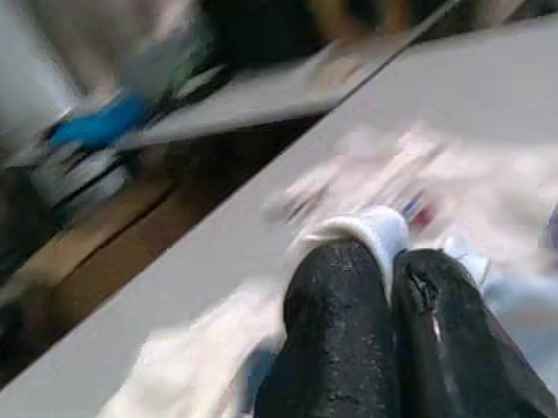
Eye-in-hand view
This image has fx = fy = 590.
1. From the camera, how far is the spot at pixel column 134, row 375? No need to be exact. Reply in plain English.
The depth of the spot at pixel column 134, row 375 is 55 cm.
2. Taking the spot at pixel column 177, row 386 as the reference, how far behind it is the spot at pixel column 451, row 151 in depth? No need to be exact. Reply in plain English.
Seen from the camera, the spot at pixel column 451, row 151 lies further off than the spot at pixel column 177, row 386 by about 18 cm.
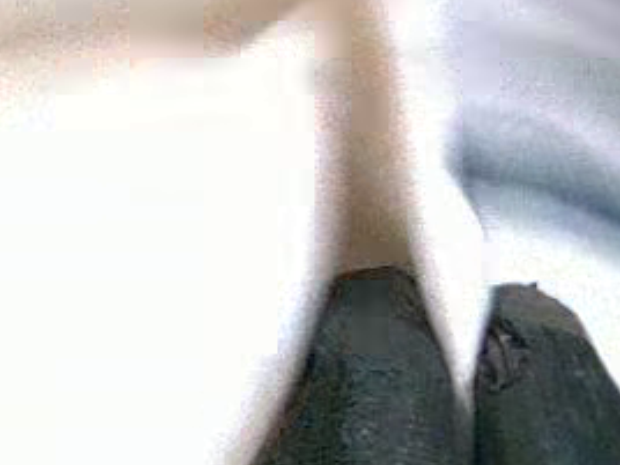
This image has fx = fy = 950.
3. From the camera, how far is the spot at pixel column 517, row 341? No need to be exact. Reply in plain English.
The depth of the spot at pixel column 517, row 341 is 7 cm.
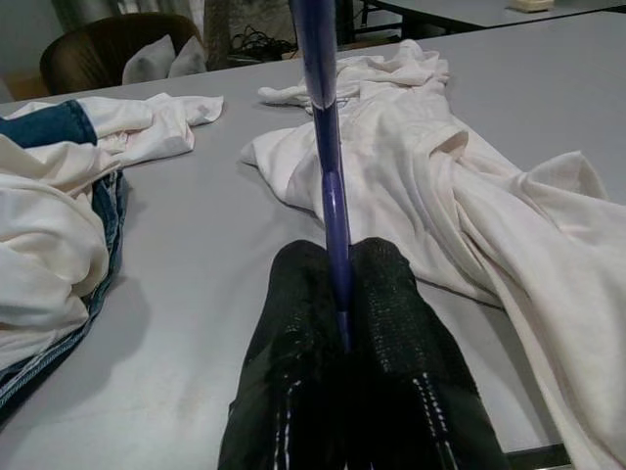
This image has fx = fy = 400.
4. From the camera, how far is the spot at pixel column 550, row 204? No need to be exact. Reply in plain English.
The depth of the spot at pixel column 550, row 204 is 21 cm.
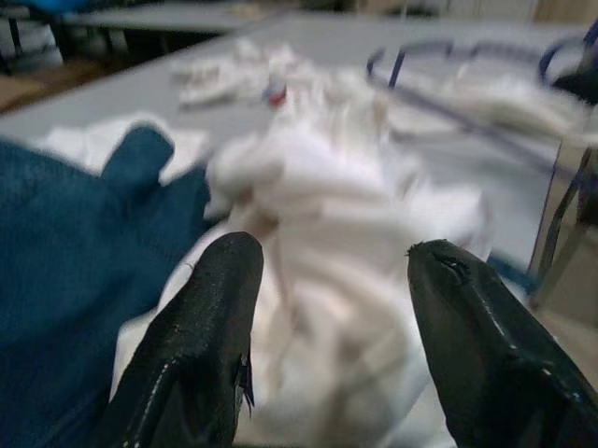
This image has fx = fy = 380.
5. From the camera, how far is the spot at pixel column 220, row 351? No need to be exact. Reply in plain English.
The depth of the spot at pixel column 220, row 351 is 6 cm.
